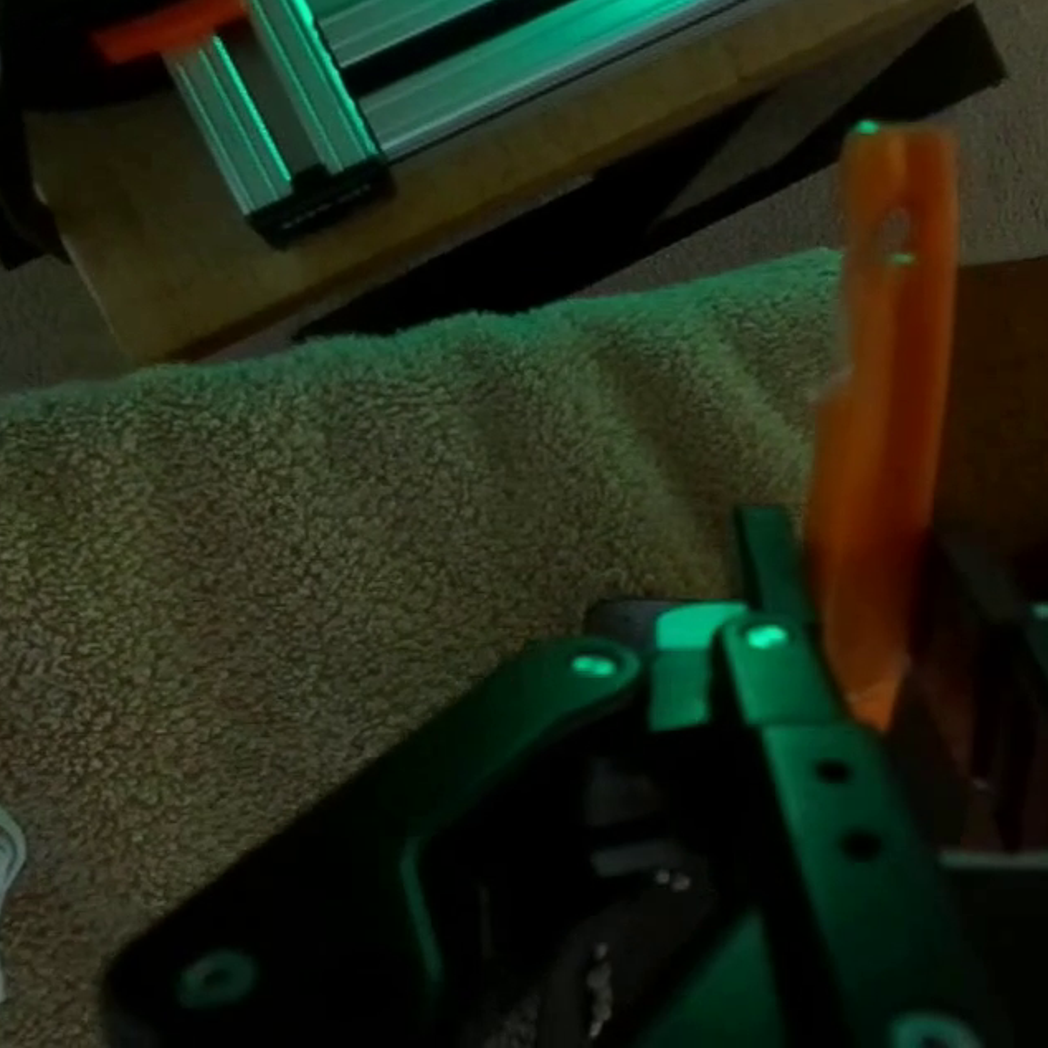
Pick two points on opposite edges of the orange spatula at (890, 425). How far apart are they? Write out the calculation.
Physical span ≈ 1.6 cm
Edges: (816, 418), (943, 430)
Span in the image = √((943 - 816)² + (430 - 418)²) = 128 px
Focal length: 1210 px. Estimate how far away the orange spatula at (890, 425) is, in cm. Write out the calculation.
Depth = focal length · physical span / span in the image = 1210 · 1.6 / 128 = 15.1 cm
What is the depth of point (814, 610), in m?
0.14
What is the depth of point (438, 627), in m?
0.30
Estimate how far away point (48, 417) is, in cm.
29.0
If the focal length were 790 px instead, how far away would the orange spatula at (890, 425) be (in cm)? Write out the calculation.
Depth = focal length · physical span / span in the image = 790 · 1.6 / 128 = 9.9 cm
